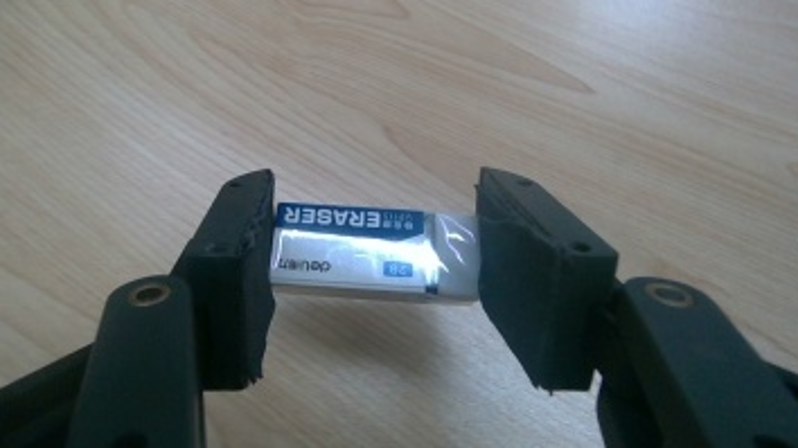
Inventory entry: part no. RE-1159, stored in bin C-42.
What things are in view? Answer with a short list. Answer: an eraser, gripper jaws, a wood-grain surface
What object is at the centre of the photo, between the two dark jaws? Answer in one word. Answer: eraser
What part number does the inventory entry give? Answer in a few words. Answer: RE-1159
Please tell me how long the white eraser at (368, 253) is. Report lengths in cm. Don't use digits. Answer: Four centimetres.
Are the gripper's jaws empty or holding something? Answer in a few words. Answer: holding something
